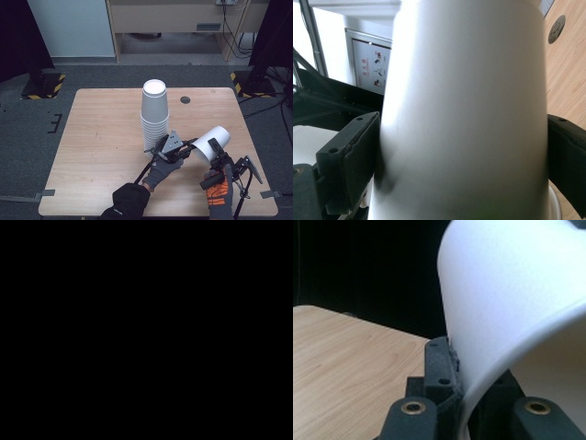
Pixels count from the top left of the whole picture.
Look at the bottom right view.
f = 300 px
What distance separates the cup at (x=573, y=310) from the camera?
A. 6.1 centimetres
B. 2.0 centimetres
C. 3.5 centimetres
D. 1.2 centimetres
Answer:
A
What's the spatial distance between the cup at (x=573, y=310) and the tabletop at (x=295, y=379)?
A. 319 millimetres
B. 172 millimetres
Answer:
A
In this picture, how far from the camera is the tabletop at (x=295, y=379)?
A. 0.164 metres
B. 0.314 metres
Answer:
B
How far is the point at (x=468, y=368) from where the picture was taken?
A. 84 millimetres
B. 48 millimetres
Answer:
A
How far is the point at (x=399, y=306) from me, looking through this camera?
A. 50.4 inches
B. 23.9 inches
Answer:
A
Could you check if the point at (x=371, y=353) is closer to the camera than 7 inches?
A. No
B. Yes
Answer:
A
